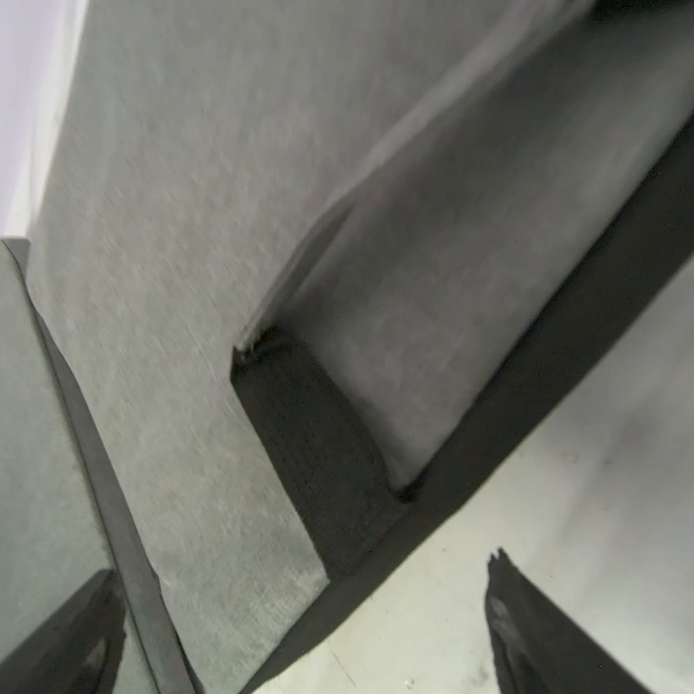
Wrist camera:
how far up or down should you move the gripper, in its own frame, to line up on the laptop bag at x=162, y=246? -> 48 millimetres up
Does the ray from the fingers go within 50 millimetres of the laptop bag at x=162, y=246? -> no
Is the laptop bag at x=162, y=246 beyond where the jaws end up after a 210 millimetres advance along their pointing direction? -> no
